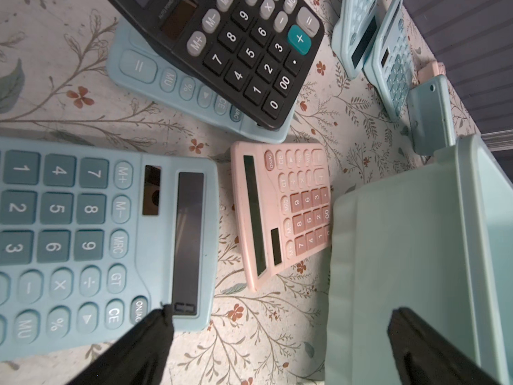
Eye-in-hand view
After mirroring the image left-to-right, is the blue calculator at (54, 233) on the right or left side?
right
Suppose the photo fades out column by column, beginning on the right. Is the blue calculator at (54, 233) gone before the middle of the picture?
no
